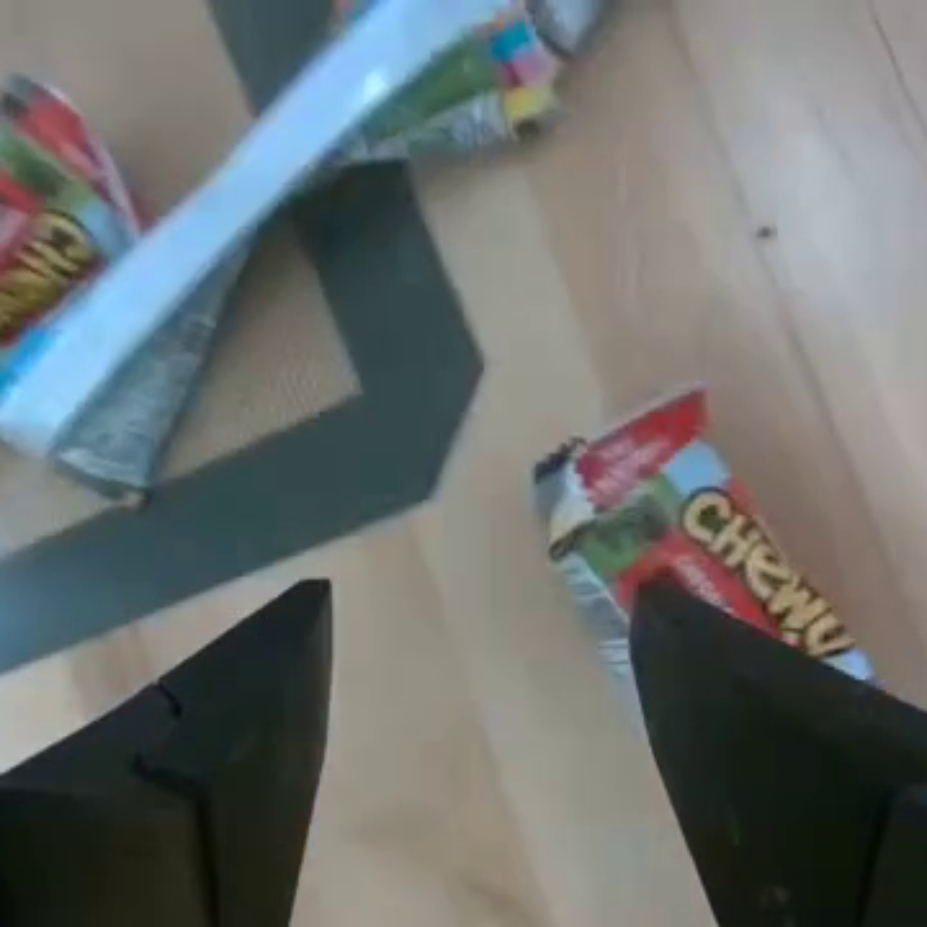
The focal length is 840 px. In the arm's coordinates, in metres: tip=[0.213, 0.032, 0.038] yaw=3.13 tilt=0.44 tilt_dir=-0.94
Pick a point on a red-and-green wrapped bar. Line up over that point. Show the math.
Red-and-green wrapped bar: pixel (709, 572)
Going straight down, the gripper lands at: (536, 561)
Offset right in the picture ~ 0.030 m
Offset up in the picture ~ 0.002 m
Picture right, in the arm's axes = (cos(yaw), sin(yaw)) = (cos(3.13), sin(3.13)) = (-1.000, 0.012)
Picture up, in the arm's axes = (-sin(yaw), cos(yaw)) = (-0.012, -1.000)
Move = offset right * picture right + offset up * picture up = 0.030 * (-1.000, 0.012) + 0.002 * (-0.012, -1.000) = (-0.030, -0.002) m
Target = tip + move = (0.213, 0.032) + (-0.030, -0.002) = (0.183, 0.030) m
Length of the move = sqrt((-0.030)**2 + (-0.002)**2) = 0.030 m
Lined up before the move (within 0.02 m)? 0.030 >= 0.02, so no
